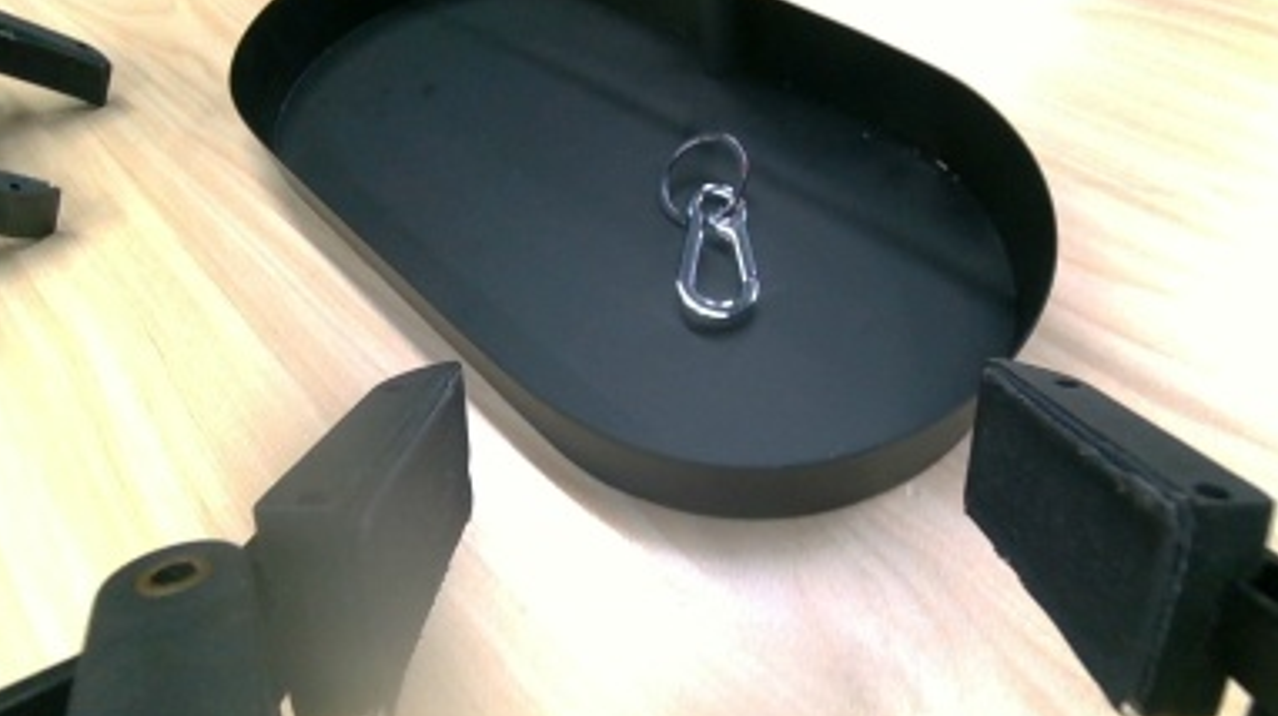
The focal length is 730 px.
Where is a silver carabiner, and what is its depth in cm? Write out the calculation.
Location: (710, 312)
Opposite edges: (684, 255), (751, 255)
Apparent size = 751 - 684 = 67 px
Real size ≈ 2.0 cm
Distance from the camera = focal length * real size / apparent size = 730 * 2.0 / 67 = 21.8 cm
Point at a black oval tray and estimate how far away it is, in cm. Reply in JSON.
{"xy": [476, 95], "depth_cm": 27.9}
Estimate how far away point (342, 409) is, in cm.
20.3
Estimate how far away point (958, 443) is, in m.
0.177
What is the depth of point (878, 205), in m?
0.224
